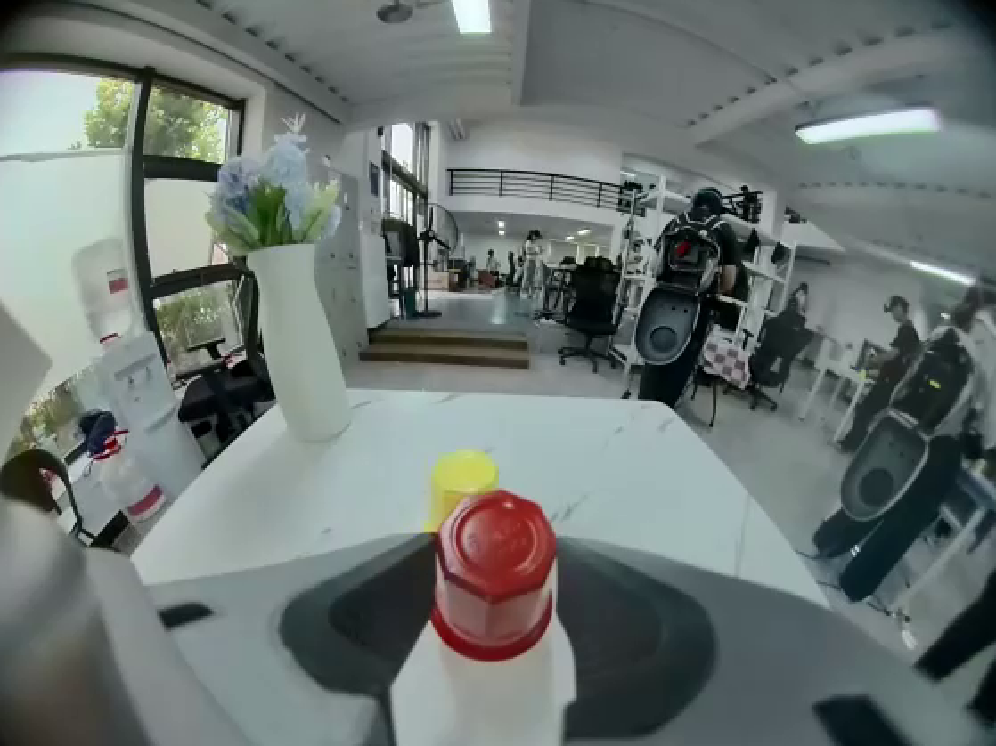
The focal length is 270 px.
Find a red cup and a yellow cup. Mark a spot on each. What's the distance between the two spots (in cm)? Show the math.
Red cup: at (496, 567), depth ≈ 9.5 cm
Yellow cup: at (462, 481), depth ≈ 18.1 cm
Offset across the image ≈ 2.6 cm
Depth offset = 18.1 - 9.5 = 8.6 cm
Straight-line distance = √(offset across the image² + depth offset²) = √(2.6² + 8.6²) = 9.0 cm
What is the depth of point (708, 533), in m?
0.22
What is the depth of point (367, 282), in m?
2.60
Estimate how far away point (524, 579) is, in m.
0.09
